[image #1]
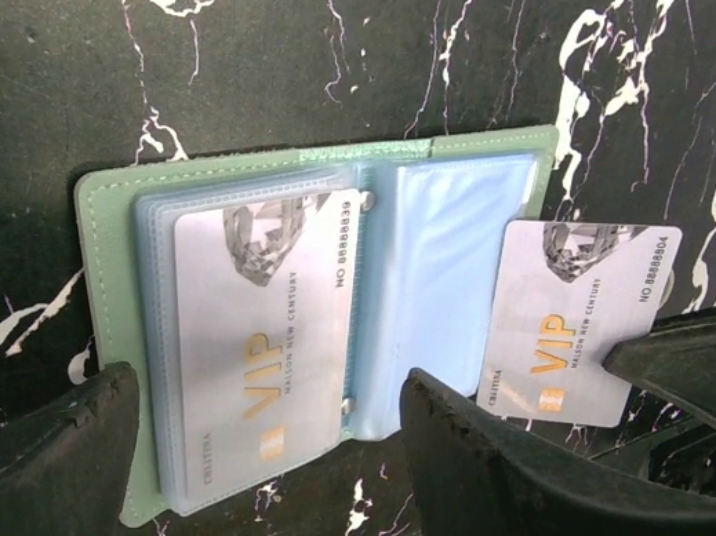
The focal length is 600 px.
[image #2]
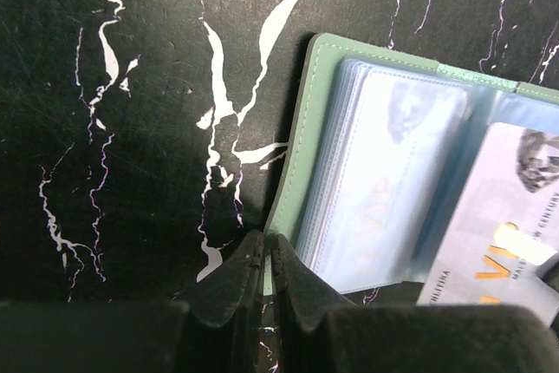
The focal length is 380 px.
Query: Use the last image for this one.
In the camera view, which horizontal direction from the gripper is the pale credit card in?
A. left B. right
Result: B
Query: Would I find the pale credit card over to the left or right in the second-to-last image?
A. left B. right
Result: B
